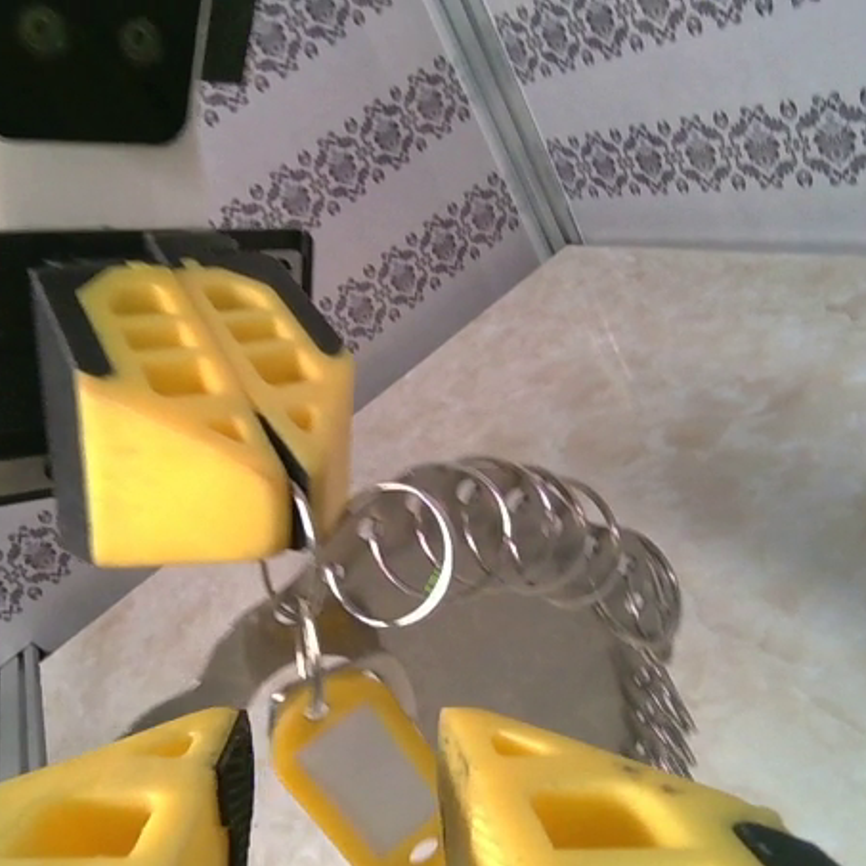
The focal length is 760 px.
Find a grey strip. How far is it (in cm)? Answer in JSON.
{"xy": [501, 98], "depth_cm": 78.5}
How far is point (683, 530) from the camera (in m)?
0.43
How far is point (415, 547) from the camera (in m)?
0.11
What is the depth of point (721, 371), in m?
0.52
